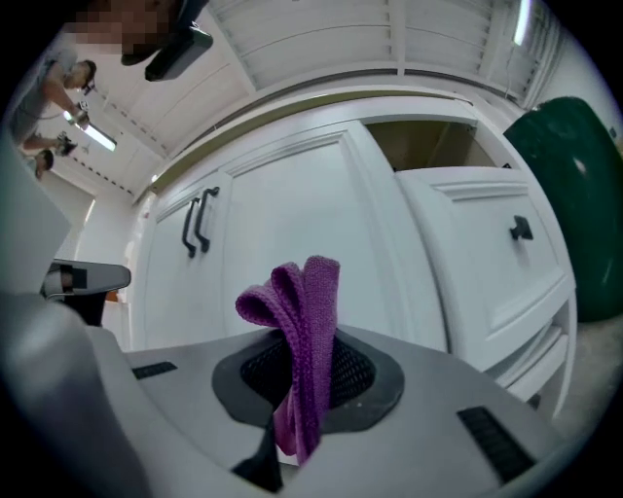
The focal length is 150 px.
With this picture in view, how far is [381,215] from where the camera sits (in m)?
0.144

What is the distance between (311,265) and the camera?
86 millimetres

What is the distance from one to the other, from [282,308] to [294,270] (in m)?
0.022

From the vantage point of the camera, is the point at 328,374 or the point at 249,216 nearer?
the point at 328,374

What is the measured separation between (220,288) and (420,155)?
0.505 metres

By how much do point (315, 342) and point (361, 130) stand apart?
0.903 ft

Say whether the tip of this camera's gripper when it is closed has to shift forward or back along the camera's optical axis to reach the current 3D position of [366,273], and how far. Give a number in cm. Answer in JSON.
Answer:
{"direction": "forward", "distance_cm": 3.0}

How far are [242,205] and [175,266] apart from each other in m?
0.176

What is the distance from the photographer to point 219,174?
24.5 centimetres

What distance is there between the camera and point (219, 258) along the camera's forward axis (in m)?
0.184

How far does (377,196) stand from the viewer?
151 millimetres

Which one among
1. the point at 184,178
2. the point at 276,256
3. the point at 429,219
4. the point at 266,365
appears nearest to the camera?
the point at 266,365

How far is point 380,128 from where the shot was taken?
0.219 meters

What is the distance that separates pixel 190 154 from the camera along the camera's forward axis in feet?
0.916

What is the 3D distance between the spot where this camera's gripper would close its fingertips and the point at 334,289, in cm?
4.1

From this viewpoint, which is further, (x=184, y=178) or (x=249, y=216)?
(x=184, y=178)

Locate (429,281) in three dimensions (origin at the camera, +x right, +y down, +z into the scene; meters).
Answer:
(0.109, 0.029, 0.112)

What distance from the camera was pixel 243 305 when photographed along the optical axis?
3.19 inches

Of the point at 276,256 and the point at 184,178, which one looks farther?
the point at 184,178

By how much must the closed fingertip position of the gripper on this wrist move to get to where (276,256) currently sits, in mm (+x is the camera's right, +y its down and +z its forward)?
(-32, -45, 59)

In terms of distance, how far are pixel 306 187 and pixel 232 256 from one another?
5.29 inches

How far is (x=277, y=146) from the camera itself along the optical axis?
22.1 centimetres

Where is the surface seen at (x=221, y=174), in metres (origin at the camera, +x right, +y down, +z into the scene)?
(-0.174, -0.147, 0.243)

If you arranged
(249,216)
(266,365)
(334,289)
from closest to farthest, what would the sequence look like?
1. (266,365)
2. (334,289)
3. (249,216)

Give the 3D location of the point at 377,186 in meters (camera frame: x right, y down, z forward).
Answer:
(0.077, -0.074, 0.155)

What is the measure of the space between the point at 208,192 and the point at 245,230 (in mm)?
111

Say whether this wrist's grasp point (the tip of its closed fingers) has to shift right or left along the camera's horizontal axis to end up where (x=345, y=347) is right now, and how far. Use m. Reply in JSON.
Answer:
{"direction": "right", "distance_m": 0.025}
